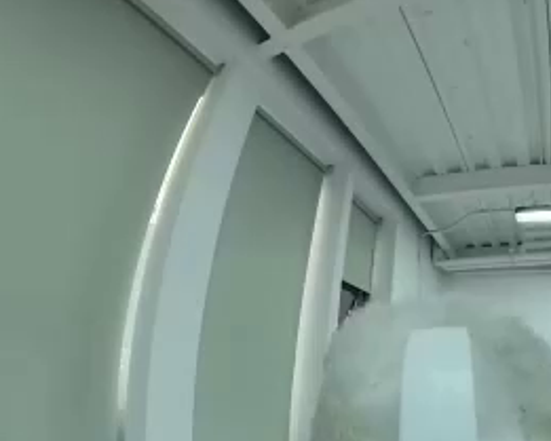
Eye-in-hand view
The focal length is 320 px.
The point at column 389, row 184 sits 270 cm from the camera.
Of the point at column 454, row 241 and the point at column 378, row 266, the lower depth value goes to the point at column 378, row 266.
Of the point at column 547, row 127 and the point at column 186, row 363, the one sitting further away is the point at column 547, row 127.
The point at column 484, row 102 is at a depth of 176 cm.
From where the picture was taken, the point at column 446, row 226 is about 308 cm away.
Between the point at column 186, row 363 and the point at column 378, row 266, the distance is 190 cm.
